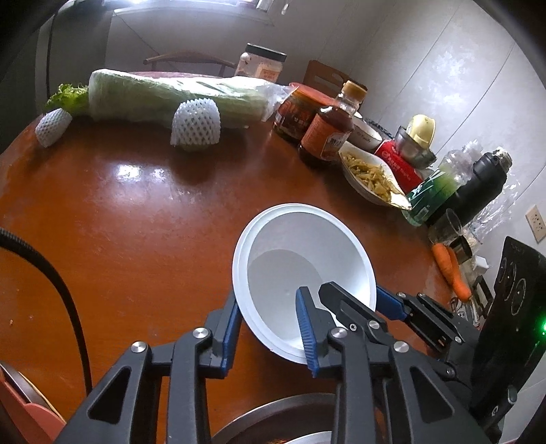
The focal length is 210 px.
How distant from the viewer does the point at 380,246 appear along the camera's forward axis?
27.9 centimetres

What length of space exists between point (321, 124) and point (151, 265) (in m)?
0.28

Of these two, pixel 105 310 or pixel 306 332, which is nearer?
pixel 306 332

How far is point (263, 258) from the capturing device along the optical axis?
6.29 inches

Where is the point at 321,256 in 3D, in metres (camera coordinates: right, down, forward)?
(0.043, 0.015, 0.174)

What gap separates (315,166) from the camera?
319 mm

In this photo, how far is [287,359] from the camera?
9.8 cm

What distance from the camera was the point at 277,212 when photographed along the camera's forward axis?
13.9 cm

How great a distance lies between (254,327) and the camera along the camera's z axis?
9.8 cm

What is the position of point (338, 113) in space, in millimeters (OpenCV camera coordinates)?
(97, -181, 253)

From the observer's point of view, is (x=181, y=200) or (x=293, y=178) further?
(x=293, y=178)

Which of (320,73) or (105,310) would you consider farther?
(320,73)

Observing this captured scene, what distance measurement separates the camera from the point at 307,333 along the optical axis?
8.5cm

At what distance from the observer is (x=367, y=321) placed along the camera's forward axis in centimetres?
10.6

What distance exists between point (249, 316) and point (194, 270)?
84 mm

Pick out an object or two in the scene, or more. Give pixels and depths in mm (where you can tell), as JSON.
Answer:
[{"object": "bottle", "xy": [326, 137], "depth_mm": 273}, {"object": "wrapped cabbage", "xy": [171, 99], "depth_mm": 198}, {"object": "dark plate", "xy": [273, 420]}, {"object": "white bowl", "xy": [300, 260], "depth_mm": 176}, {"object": "brown round table", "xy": [137, 212], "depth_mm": 169}]

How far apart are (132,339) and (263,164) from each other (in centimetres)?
25.4

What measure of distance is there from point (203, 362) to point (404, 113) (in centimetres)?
121.6
